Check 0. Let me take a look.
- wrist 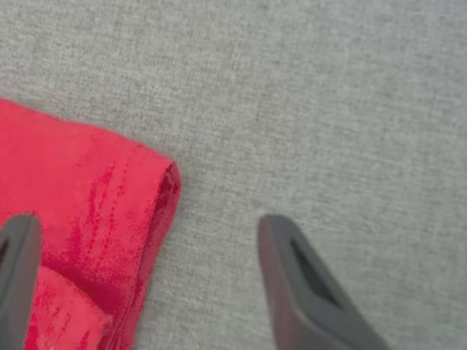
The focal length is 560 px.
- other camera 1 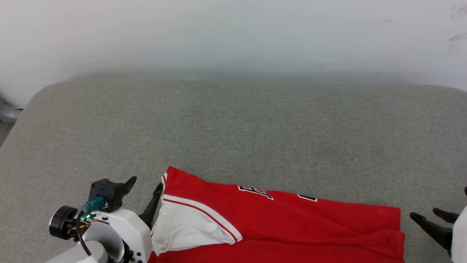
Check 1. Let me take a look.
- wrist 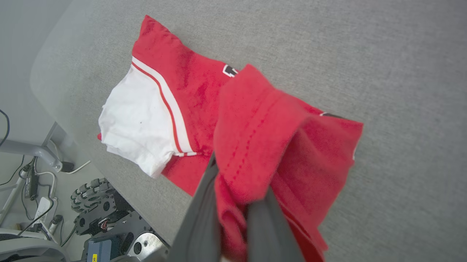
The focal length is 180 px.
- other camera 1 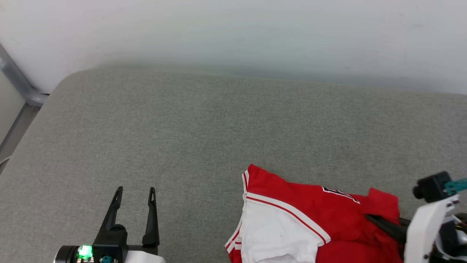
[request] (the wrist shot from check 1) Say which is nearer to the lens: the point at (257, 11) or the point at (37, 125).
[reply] point at (257, 11)
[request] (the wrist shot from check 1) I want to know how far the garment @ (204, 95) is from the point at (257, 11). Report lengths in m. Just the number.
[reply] 0.13
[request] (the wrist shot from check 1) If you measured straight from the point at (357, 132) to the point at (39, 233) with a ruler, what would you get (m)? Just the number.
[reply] 1.20
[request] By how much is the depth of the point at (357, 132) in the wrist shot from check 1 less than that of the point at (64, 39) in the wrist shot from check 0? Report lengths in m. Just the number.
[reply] 0.05
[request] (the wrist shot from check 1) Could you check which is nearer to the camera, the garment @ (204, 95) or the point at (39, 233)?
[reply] garment @ (204, 95)
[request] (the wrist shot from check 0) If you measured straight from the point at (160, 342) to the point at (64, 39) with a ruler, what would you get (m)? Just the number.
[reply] 0.11
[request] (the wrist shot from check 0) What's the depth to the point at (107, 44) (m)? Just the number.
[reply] 0.19
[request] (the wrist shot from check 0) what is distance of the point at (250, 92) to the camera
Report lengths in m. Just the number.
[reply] 0.19
